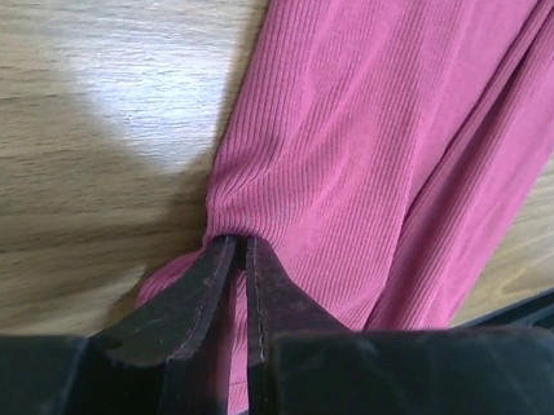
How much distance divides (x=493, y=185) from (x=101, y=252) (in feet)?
0.555

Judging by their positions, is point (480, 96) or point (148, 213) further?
point (480, 96)

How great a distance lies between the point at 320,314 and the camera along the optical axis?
0.290 ft

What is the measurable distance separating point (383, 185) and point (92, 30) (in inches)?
4.15

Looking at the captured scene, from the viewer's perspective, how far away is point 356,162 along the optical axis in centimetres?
16.9

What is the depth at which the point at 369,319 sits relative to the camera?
21.4cm

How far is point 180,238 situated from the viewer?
153 millimetres

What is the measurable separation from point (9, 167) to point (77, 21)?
0.037 meters

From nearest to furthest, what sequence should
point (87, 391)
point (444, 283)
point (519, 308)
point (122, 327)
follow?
point (87, 391) < point (122, 327) < point (444, 283) < point (519, 308)

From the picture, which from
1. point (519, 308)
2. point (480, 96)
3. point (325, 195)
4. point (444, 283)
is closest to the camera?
point (325, 195)

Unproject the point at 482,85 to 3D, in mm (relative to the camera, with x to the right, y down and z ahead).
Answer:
(82, -49, 204)

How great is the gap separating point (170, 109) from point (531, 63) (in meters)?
0.152

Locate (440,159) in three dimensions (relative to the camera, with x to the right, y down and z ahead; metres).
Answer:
(0.067, -0.020, 0.209)

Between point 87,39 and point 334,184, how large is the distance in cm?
8.7

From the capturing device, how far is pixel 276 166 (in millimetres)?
149

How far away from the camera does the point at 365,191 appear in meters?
0.174

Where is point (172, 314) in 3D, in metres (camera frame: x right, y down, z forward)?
(-0.018, 0.019, 0.090)

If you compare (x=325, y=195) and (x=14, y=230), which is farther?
(x=325, y=195)

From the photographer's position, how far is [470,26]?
18.0 cm

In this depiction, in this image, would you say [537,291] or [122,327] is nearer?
[122,327]

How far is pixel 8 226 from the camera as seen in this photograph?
121 mm

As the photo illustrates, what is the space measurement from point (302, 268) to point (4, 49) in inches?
4.37

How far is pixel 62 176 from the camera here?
0.403ft
